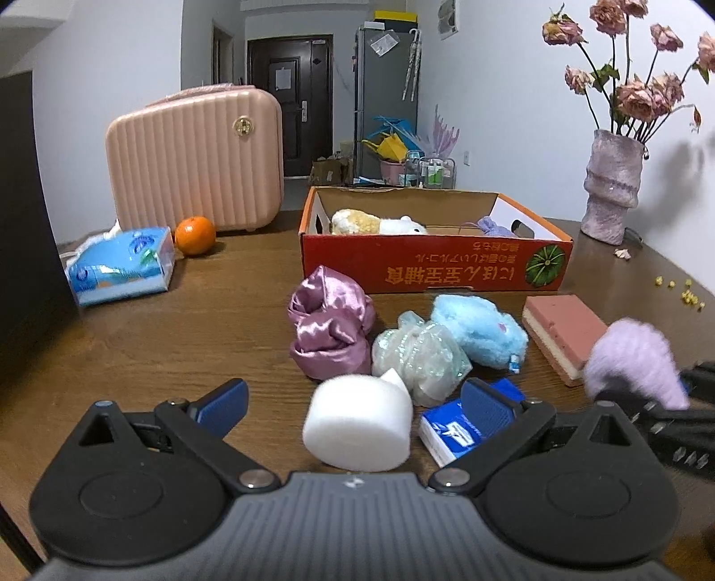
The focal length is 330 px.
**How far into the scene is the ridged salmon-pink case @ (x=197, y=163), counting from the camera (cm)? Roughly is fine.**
Approx. 44 centimeters.

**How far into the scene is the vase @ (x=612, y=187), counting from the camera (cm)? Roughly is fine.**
Approx. 50 centimeters.

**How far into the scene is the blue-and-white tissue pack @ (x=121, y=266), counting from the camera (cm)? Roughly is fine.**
Approx. 33 centimeters.

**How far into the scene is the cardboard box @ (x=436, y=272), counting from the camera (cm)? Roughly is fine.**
Approx. 35 centimeters.

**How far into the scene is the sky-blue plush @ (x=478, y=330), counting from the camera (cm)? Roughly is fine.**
Approx. 22 centimeters.

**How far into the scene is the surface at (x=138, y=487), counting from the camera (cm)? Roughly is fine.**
Approx. 5 centimeters.

